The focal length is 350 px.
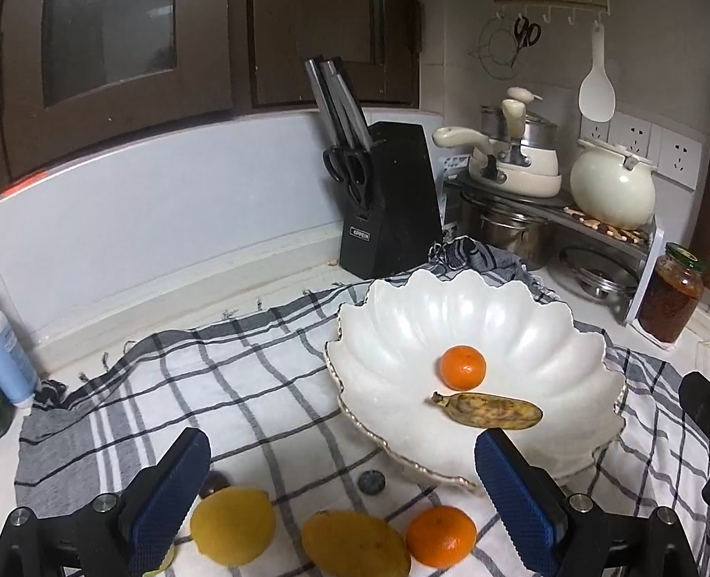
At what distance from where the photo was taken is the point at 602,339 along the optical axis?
295 mm

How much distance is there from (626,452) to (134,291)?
0.627 m

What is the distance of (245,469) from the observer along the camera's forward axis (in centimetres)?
25.4

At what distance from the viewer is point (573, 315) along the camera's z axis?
0.463 m

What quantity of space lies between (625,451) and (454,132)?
434 millimetres

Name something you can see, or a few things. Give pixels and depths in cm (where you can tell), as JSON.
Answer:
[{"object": "checked cloth", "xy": [245, 380], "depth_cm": 34.7}, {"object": "orange", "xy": [441, 536], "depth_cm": 17.6}, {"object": "lemon", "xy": [233, 526], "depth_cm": 17.0}, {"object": "white scalloped bowl", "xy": [528, 313], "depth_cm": 37.7}, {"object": "green lid", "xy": [685, 257]}, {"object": "yellow mango", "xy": [356, 547], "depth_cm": 17.2}]

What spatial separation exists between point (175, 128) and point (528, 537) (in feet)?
1.691

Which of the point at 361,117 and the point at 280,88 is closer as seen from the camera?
the point at 361,117

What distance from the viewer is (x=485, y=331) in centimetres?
39.3

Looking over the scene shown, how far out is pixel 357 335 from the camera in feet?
1.117

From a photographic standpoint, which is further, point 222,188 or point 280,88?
point 280,88

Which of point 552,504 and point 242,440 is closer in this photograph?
point 552,504

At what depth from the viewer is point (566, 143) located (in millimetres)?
573

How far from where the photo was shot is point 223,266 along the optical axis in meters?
0.480

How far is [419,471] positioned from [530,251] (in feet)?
1.594

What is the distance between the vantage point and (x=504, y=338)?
38.4 cm

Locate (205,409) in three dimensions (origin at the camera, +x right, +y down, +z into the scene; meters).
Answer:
(-0.151, 0.118, 0.311)

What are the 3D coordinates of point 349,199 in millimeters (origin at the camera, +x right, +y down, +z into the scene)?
(-7, -131, 502)
